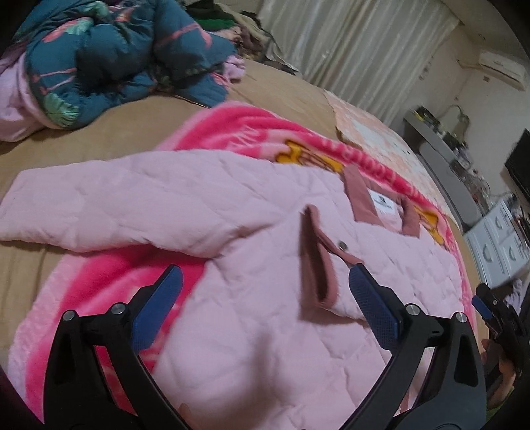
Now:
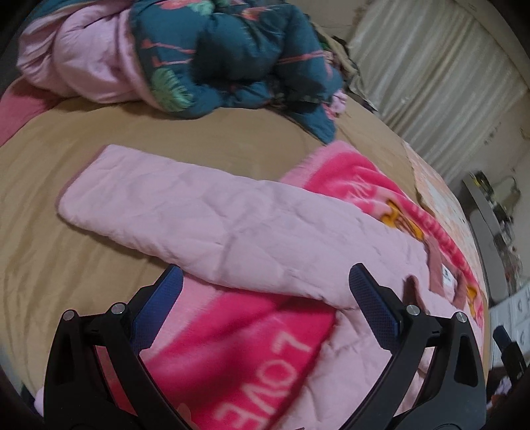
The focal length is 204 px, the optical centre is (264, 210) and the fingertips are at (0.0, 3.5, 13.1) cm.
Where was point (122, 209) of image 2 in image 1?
[23, 214]
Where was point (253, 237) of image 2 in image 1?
[99, 203]
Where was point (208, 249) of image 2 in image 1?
[69, 224]
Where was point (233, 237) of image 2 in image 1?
[85, 208]
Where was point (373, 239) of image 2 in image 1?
[244, 176]
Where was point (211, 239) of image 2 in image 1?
[73, 215]
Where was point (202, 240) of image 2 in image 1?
[66, 218]
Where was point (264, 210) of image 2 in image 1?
[117, 179]
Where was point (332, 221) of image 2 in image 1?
[181, 170]
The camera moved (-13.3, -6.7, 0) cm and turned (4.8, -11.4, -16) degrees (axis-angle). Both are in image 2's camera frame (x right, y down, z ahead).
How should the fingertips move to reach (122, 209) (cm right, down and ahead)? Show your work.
Same point in image 1: (23, 214)
Lens distortion: too large to triangulate
Depth ≈ 19.3 cm
Right of the camera ≈ -16.3 cm
Down from the camera ≈ -0.2 cm
Offset = (right, down, depth) − fingertips = (-16.3, -0.2, 19.3) − (0.0, 3.5, 13.1) = (-16.3, -3.7, 6.2) cm
Between the fingers? no
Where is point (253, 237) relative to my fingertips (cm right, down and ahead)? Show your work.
Same point in image 1: (99, 203)
Lens distortion: too large to triangulate
Depth ≈ 21.4 cm
Right of the camera = (x − centre x) × depth ÷ focal length = (253 − 264) × 21.4 ÷ 204 = -1.2 cm
Down from the camera = (y − centre y) × depth ÷ focal length = (237 − 210) × 21.4 ÷ 204 = 2.8 cm
Offset = (right, down, depth) − fingertips = (-1.2, 2.8, 21.4) − (0.0, 3.5, 13.1) = (-1.2, -0.7, 8.3) cm
Between the fingers? no
